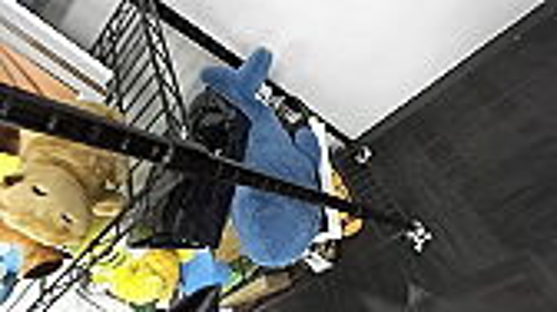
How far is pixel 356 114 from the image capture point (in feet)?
3.416

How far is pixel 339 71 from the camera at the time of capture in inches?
33.42

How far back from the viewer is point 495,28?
0.905 metres

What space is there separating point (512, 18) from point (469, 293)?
0.857m

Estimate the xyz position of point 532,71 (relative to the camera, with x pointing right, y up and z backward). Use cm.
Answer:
(83.9, 27.9, -92.1)

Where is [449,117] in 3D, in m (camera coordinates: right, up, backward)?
(0.644, 0.146, -1.039)

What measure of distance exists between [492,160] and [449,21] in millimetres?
463

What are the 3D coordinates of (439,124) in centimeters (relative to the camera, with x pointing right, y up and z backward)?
(61.7, 12.4, -105.5)

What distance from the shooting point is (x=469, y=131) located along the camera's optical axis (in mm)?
991

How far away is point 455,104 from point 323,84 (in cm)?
53.3

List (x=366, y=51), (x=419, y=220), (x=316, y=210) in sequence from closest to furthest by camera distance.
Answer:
(x=316, y=210) < (x=366, y=51) < (x=419, y=220)

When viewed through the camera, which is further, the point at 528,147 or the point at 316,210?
the point at 528,147

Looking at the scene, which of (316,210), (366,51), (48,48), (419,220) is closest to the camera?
(48,48)

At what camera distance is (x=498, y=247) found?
2.861ft

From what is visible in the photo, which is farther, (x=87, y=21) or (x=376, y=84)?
(x=376, y=84)

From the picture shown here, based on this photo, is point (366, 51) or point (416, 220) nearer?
point (366, 51)

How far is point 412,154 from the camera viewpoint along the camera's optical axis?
108.9cm

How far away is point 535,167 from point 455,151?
0.698 feet

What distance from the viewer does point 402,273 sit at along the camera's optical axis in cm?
101.4

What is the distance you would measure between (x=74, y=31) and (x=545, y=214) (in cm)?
125.9

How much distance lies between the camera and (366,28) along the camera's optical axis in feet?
2.469

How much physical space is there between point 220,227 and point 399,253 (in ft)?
2.721

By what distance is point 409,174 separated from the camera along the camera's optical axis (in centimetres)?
107.9
